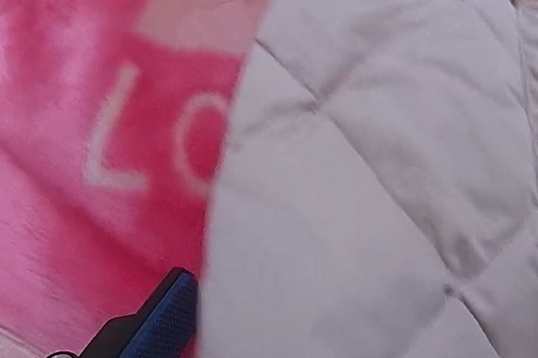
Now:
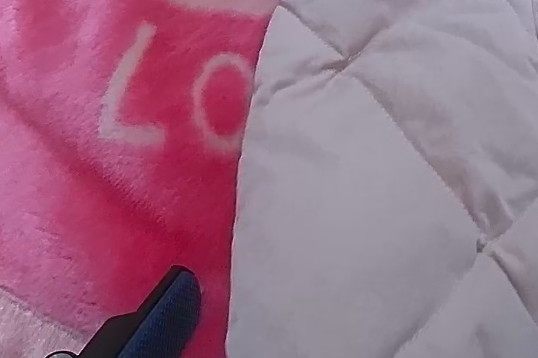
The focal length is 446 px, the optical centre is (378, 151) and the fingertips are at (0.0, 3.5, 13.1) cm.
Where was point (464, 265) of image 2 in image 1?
[432, 310]
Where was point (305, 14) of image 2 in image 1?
[279, 51]
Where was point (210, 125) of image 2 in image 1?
[192, 169]
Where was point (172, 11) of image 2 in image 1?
[156, 50]
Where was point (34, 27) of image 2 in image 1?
[22, 67]
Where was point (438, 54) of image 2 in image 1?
[412, 88]
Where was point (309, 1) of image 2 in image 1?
[284, 37]
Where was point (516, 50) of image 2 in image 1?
[495, 80]
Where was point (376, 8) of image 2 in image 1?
[351, 42]
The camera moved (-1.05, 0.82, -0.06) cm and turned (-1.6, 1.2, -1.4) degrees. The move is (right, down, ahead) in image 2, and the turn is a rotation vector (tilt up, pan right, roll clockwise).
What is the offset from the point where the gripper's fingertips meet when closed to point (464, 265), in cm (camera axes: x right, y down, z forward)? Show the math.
Match in image 1: (432, 310)
Lens distortion: small
Corrected for the turn = (432, 310) rotated by (1.6, -1.2, 1.4) degrees = (418, 297)
Shift in x = 418 - 464 = -46 px
Pixels from centre = 418 - 378 = 40 px
Depth = (focal length * move right - pixels from centre * move ahead) / shift = (446 * (-1.05) - 40 * (-0.06)) / (-46) = (-468.3 - (-2.4)) / (-46) = -465.9 / (-46) = 10.1 cm
Right of the camera = (x - centre x) * depth / focal length = (464 - 378) * 10.1 / 446 = 1.9 cm
Down from the camera = (y - centre y) * depth / focal length = (265 - 151) * 10.1 / 446 = 2.6 cm
From the fingertips = (right, down, depth) - fingertips = (1.9, 2.6, 10.1) - (0.0, 3.5, 13.1) = (1.9, -0.9, -3.0) cm
Between the fingers? maybe
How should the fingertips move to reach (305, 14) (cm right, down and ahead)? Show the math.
Match in image 1: (279, 51)
Lens distortion: small
Corrected for the turn = (279, 51) rotated by (1.6, -1.2, 1.4) degrees = (271, 35)
Shift in x = 271 - 305 = -34 px
Pixels from centre = 271 - 378 = -107 px
Depth = (focal length * move right - pixels from centre * move ahead) / shift = (446 * (-1.05) - (-107) * (-0.06)) / (-34) = (-468.3 - 6.42) / (-34) = -474.72 / (-34) = 14.0 cm
Right of the camera ~ -2.4 cm
Down from the camera ~ -4.5 cm
From the fingertips = (right, down, depth) - fingertips = (-2.4, -4.5, 14.0) - (0.0, 3.5, 13.1) = (-2.4, -8.0, 0.9) cm
Between the fingers? no
